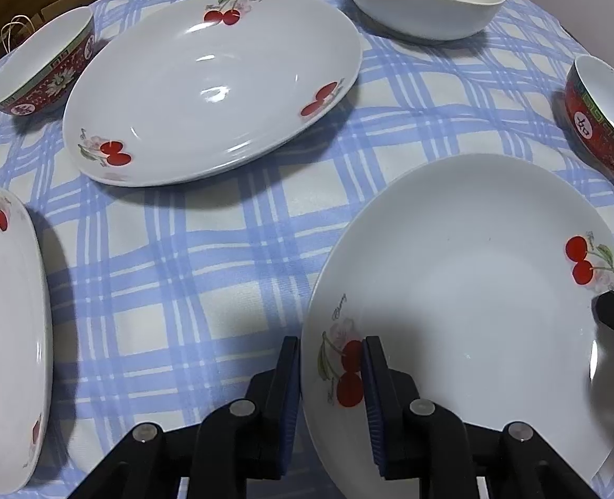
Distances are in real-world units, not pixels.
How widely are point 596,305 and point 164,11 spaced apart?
0.357 meters

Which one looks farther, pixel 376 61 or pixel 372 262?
pixel 376 61

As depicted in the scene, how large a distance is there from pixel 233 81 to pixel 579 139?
25.8 cm

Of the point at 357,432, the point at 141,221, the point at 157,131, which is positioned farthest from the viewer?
the point at 157,131

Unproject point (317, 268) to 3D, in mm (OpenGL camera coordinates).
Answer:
(5, -8, -144)

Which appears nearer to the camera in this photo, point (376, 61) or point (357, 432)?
point (357, 432)

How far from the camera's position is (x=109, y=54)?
0.169m

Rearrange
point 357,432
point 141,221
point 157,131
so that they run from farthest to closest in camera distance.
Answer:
point 157,131 → point 141,221 → point 357,432

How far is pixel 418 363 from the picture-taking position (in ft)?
0.429

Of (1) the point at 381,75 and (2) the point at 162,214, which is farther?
(1) the point at 381,75

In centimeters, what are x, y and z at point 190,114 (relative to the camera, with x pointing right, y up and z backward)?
(-7.1, 8.1, -17.4)

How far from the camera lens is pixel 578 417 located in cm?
11.4

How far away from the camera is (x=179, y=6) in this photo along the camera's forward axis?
0.187 m

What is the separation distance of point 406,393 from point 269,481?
7.9 centimetres

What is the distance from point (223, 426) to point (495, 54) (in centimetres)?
31.3

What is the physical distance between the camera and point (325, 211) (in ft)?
0.501

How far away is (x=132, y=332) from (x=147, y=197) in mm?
68

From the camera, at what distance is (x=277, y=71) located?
18.5 cm

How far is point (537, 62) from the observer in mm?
211

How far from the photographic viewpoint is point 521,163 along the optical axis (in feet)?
0.441

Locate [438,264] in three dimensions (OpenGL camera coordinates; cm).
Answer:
(6.2, -0.7, -14.4)

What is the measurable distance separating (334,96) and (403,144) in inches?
1.77

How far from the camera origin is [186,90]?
7.11 inches
